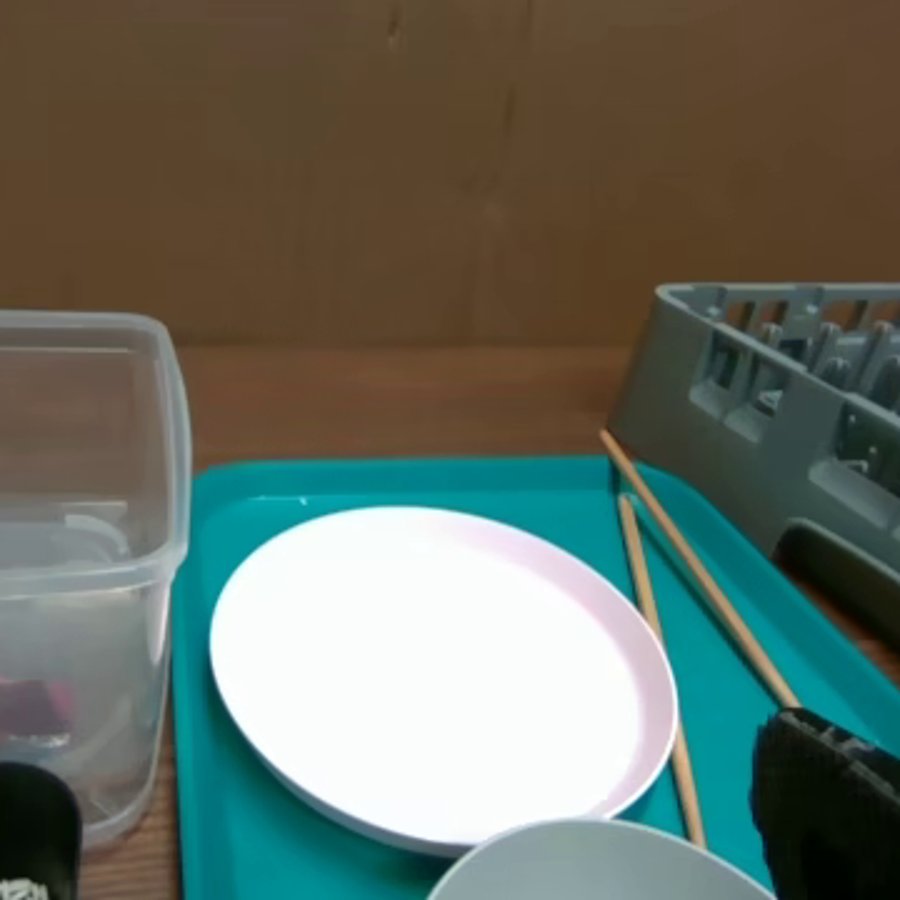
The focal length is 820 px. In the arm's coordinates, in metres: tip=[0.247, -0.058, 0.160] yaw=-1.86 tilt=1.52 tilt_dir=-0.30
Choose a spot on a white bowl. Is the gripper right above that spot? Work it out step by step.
White bowl: pixel (576, 858)
Spot straight below the gripper: below the image
Error right in the image ≈ 0.077 m
Error up in the image ≈ 0.076 m
Image right, in the arm's axes = (cos(yaw), sin(yaw)) = (cos(-1.86), sin(-1.86)) = (-0.285, -0.958)
Image up, in the arm's axes = (-sin(yaw), cos(yaw)) = (0.958, -0.285)
Move = error right * image right + error up * image up = 0.077 * (-0.285, -0.958) + 0.076 * (0.958, -0.285) = (0.051, -0.095) m
Goal = tip + move = (0.247, -0.058) + (0.051, -0.095) = (0.298, -0.153) m
Length of the move = sqrt(0.051^2 + (-0.095)^2) = 0.108 m
Lined up (within 0.02 m)? 0.108 >= 0.02, so no
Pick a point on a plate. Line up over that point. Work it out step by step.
Plate: pixel (443, 673)
Spot straight below the gripper: below the image
Error right in the image ≈ 0.052 m
Error up in the image ≈ 0.181 m
Image right, in the arm's axes = (cos(yaw), sin(yaw)) = (cos(-1.86), sin(-1.86)) = (-0.285, -0.958)
Image up, in the arm's axes = (-sin(yaw), cos(yaw)) = (0.958, -0.285)
Move = error right * image right + error up * image up = 0.052 * (-0.285, -0.958) + 0.181 * (0.958, -0.285) = (0.159, -0.101) m
Goal = tip + move = (0.247, -0.058) + (0.159, -0.101) = (0.406, -0.159) m
Length of the move = sqrt(0.159^2 + (-0.101)^2) = 0.188 m
Lined up before the move (within 0.02 m)? 0.188 >= 0.02, so no
